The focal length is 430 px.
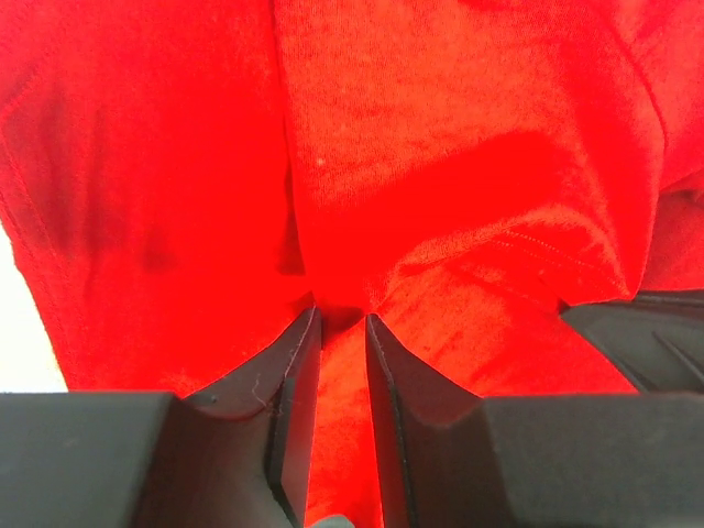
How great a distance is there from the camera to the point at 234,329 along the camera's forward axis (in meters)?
0.180

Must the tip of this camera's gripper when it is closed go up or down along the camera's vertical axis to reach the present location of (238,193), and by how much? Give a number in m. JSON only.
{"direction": "up", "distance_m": 0.044}

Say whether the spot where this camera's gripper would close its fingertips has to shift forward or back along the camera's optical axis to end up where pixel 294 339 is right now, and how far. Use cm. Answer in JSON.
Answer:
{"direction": "back", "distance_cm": 3.8}

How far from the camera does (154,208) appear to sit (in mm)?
143

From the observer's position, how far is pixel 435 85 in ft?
0.467

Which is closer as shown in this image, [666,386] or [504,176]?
[504,176]

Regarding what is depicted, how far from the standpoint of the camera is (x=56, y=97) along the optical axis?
0.120 meters

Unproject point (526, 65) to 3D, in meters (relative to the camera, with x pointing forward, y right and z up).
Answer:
(0.145, 0.062, 0.069)

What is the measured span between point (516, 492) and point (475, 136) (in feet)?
0.477

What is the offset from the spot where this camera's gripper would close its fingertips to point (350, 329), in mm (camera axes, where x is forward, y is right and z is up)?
(37, 4, -8)

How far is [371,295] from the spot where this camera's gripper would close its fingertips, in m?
0.022

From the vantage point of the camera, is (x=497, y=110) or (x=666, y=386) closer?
(x=497, y=110)

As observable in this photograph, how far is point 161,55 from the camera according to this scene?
0.395 feet

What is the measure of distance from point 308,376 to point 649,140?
154 millimetres

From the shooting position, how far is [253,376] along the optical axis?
3.42 inches

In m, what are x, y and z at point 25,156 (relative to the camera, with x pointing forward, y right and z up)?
(0.126, -0.094, 0.033)

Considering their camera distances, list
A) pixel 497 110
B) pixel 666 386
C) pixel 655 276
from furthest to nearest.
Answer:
pixel 655 276 → pixel 666 386 → pixel 497 110

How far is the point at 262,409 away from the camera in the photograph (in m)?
0.066

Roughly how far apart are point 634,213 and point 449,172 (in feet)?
0.246

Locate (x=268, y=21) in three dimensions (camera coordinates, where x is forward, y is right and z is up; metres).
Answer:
(0.122, -0.021, 0.071)

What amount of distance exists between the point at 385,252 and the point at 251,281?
0.054m

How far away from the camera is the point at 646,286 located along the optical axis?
9.21 inches

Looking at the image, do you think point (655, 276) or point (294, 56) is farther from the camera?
point (655, 276)

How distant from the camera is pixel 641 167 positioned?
0.527ft

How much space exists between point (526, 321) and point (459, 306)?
1.74 inches

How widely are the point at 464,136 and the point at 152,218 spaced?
11.2 cm

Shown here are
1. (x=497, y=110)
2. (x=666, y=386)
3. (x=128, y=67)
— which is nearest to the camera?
(x=128, y=67)
